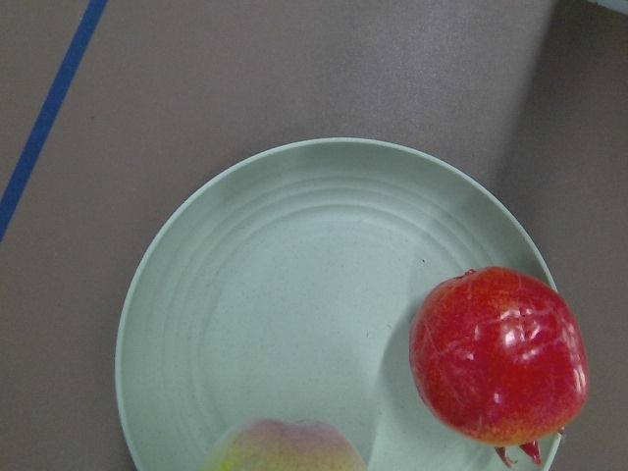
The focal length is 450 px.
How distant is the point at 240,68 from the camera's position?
268mm

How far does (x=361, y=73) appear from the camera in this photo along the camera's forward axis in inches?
10.59

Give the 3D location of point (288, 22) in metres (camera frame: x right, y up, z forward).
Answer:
(-0.015, 0.127, 0.271)

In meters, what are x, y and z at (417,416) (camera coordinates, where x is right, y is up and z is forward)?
(0.056, -0.100, 0.247)

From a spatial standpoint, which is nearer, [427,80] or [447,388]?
[447,388]

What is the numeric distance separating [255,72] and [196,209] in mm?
93

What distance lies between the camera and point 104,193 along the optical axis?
0.859 ft

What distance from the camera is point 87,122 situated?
0.870ft

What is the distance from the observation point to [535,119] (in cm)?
26.8

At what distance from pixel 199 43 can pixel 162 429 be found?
0.218m

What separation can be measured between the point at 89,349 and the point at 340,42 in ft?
0.755

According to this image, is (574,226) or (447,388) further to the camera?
(574,226)

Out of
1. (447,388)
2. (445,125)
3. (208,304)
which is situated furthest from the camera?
(445,125)

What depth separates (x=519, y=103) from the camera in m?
0.269

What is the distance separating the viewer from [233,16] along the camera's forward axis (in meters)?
0.271

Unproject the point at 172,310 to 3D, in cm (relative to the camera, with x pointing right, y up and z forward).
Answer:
(-7.5, -4.1, 24.0)

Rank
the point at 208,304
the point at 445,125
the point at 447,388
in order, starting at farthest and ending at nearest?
the point at 445,125 → the point at 208,304 → the point at 447,388

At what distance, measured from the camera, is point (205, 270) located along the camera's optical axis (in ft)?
0.804

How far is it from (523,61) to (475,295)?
0.520 feet

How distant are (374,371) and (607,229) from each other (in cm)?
16.0

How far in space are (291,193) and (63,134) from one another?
14.0cm

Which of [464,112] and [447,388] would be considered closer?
[447,388]

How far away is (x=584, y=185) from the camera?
266 millimetres
